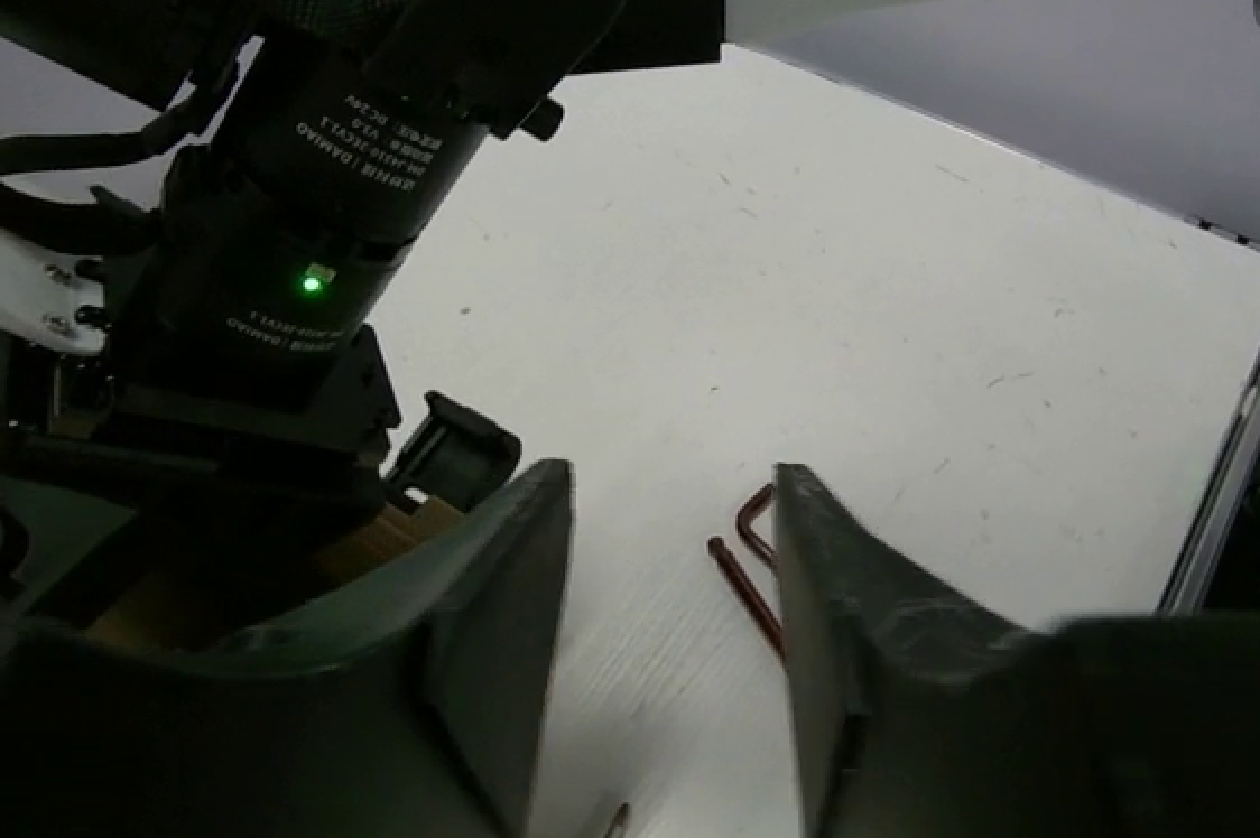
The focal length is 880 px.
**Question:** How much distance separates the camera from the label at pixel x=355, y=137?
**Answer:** The camera is 20.9 cm from the label at pixel x=355, y=137.

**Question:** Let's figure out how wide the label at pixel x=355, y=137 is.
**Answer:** 1.6 cm, roughly.

